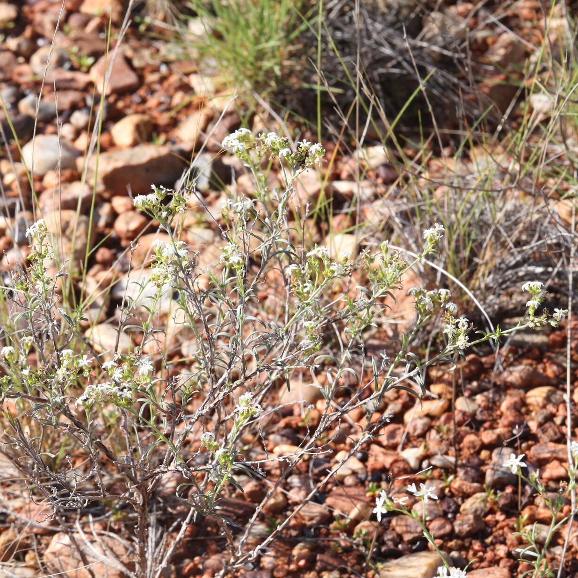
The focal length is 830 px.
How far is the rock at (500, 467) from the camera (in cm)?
248.4
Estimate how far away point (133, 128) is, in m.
3.734
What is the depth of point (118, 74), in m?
3.967
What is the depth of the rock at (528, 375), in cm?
271.9
